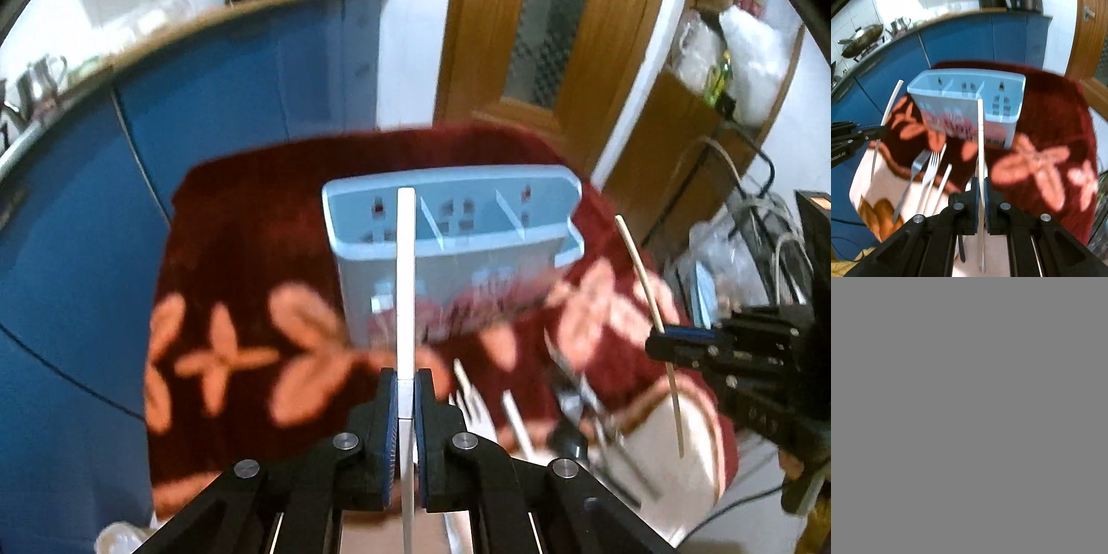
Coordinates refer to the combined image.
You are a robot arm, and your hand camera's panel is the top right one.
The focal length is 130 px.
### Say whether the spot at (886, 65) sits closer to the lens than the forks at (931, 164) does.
No

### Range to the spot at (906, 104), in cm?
36.6 cm

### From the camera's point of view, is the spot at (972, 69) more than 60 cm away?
No

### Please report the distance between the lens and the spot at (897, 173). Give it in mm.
241 mm

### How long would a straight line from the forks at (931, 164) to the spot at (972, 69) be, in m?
0.333 m

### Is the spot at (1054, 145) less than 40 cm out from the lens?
Yes

